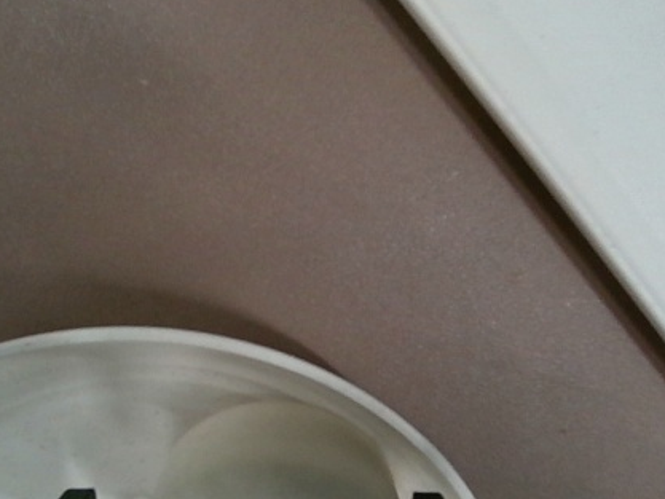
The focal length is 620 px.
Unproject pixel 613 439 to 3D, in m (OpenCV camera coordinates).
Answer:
(0.081, 0.055, 0.178)

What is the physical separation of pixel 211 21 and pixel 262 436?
0.322 feet

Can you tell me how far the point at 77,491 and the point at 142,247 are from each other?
0.062 m

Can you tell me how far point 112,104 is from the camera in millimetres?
148

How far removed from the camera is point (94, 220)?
0.493 feet

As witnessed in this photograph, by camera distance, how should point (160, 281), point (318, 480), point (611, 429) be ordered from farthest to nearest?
point (611, 429) > point (160, 281) > point (318, 480)

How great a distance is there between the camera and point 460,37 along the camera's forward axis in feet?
0.510

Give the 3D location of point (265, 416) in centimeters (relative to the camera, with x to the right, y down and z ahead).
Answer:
(-1.6, 3.9, 14.2)

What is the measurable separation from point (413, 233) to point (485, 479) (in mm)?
74

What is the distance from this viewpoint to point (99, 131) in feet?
0.486

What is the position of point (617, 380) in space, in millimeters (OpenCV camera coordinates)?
(80, 37, 176)

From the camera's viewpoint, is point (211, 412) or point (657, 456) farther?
point (657, 456)

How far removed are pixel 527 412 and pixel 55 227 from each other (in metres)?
0.135

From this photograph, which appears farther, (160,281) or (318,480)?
(160,281)

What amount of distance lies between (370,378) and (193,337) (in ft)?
0.180

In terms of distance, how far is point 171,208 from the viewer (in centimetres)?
15.3

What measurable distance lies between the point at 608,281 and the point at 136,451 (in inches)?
5.26

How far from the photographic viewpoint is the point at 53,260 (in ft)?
0.491

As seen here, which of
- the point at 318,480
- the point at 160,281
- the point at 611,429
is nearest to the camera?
the point at 318,480

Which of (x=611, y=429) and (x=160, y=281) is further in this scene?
(x=611, y=429)

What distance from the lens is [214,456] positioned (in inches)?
5.28

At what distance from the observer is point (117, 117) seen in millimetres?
149

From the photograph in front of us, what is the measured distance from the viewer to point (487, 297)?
16.8 centimetres
